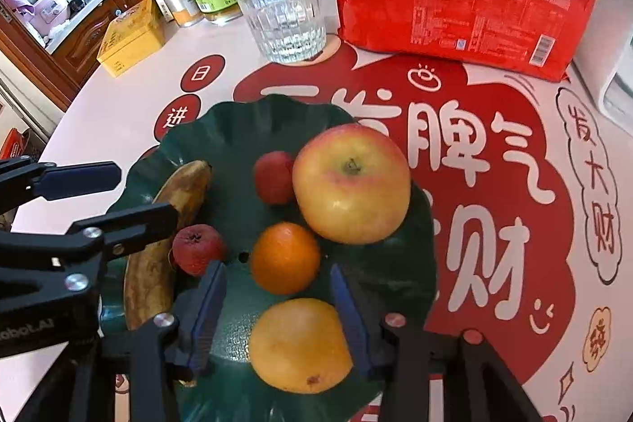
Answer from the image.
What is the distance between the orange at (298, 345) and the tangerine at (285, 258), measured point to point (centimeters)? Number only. 4.5
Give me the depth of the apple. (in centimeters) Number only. 12.5
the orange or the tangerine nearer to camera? orange
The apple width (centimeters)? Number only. 6.1
